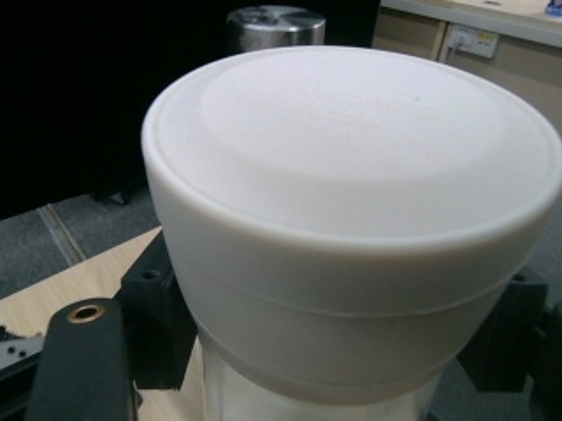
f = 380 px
Prompt: How far away does the surface at column 0, row 286 sit from the point where this was shot (m)? Just the number.
Response: 1.21

Prompt: Is the distance from the camera to the surface at column 53, row 281 smaller than the distance from the camera to the surface at column 455, row 20? Return a boolean.
Response: true

Prompt: Given the surface at column 16, row 321 and the surface at column 164, row 320, return the one farther from the camera.
Response: surface at column 16, row 321

Prompt: the surface at column 95, row 214 further than 0.9 meters from cam
Return a boolean.
Response: true

Prompt: For this image, is the surface at column 434, row 18 less than 3 meters away from the camera? Return a boolean.
Response: true

